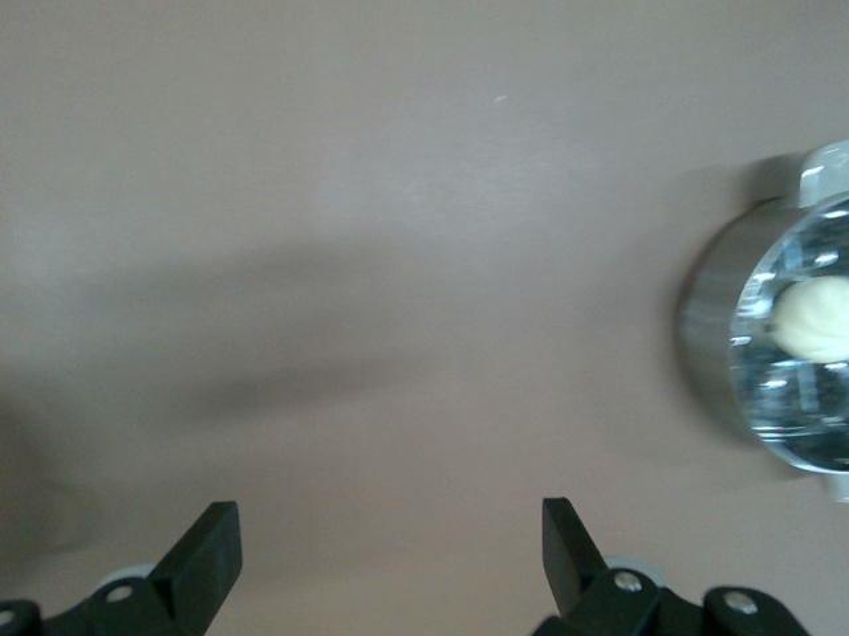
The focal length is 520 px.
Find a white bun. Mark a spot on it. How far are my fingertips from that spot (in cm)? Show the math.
Where the fingertips would meet: pixel (394, 506), depth ≈ 16.4 cm
White bun: pixel (809, 319), depth ≈ 45.1 cm
Ahead = object depth - fingertip depth = 45.1 - 16.4 = 28.7 cm
Right of the fingertips ≈ 35.0 cm
Down from the fingertips ≈ -6.0 cm
Distance = sqrt(ahead^2 + right^2 + down^2) = sqrt(28.7^2 + 35.0^2 + (-6.0)^2) = 45.7 cm
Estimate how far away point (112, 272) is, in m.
0.427
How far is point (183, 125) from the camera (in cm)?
40.9
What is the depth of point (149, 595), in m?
0.102
